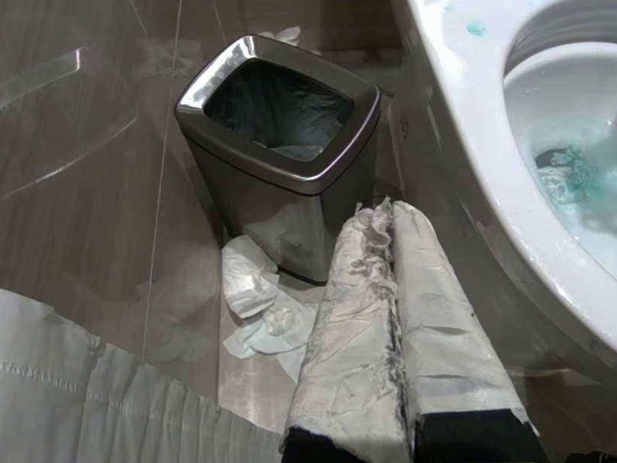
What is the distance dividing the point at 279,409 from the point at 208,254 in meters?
0.255

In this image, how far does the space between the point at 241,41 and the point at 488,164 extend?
391mm

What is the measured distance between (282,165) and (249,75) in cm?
17.1

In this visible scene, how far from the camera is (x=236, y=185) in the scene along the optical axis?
0.653m

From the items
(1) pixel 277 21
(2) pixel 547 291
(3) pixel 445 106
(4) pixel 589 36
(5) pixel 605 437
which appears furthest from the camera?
(1) pixel 277 21

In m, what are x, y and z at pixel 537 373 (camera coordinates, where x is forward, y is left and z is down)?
(0.721, -0.341, 0.211)

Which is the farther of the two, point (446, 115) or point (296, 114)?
point (296, 114)

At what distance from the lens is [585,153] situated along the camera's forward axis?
2.004 ft

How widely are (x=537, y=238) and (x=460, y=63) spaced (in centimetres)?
18.5

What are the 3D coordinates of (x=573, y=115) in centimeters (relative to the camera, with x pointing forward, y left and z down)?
(59.5, -32.0, -14.0)

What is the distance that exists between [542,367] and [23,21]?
74.1 centimetres

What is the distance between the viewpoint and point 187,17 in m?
0.759

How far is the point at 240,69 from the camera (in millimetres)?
653

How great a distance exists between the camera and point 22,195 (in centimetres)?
34.8

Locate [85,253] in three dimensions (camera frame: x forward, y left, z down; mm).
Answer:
(417, 179, 18)

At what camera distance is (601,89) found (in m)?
0.566

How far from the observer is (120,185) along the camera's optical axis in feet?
1.620

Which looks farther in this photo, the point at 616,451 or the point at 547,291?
the point at 616,451

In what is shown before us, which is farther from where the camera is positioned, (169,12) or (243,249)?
(243,249)

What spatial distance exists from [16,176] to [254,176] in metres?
0.288

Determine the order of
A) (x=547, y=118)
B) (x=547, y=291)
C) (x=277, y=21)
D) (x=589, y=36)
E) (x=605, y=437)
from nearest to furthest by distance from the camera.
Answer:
(x=547, y=291), (x=589, y=36), (x=547, y=118), (x=605, y=437), (x=277, y=21)

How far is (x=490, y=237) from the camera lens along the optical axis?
1.300 ft

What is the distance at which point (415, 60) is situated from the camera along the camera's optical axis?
1.626 ft
